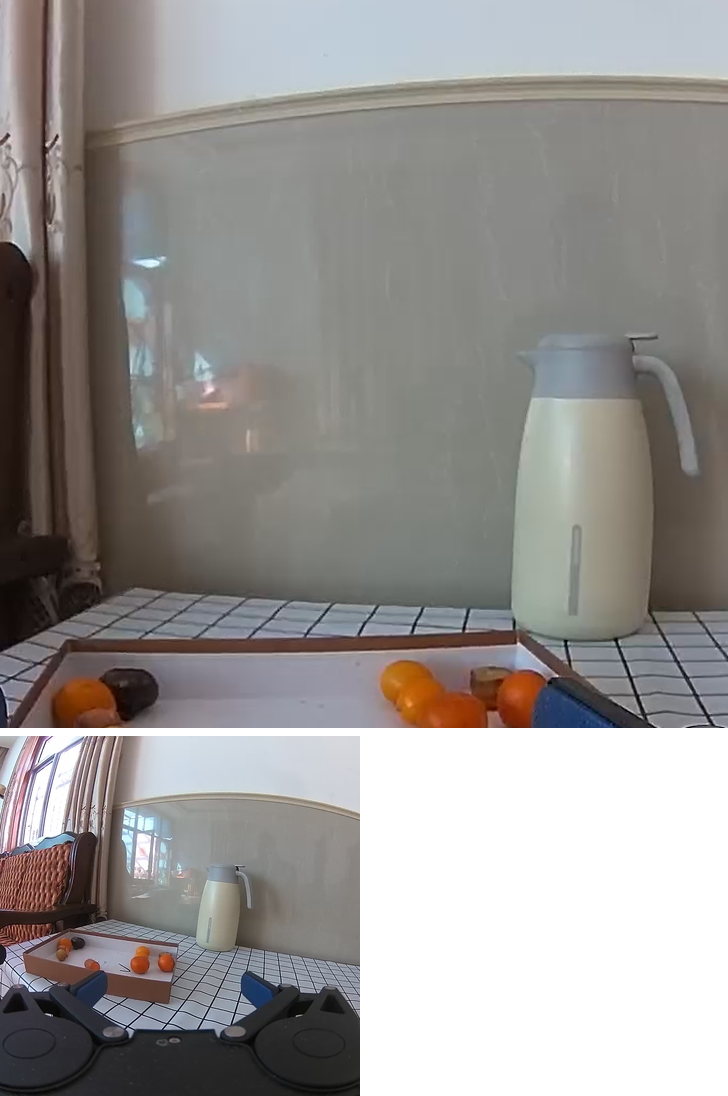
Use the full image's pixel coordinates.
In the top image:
Question: Let me know the depth of the surface at x=279, y=318. Use centimeters.
Answer: 89.3 centimetres

Question: Work out which of the surface at x=223, y=353 and the dark round fruit at x=128, y=687 is closer to the camera.
Answer: the dark round fruit at x=128, y=687

Question: How far does the camera sit from the surface at x=521, y=580? Use centimeters.
Answer: 71.4 centimetres

Question: Compared with the surface at x=43, y=290, is the surface at x=229, y=711 closer to the camera?
Answer: yes

Question: distance the surface at x=43, y=290 and the dark round fruit at x=128, y=687
Use centimeters.
Answer: 56.1 centimetres

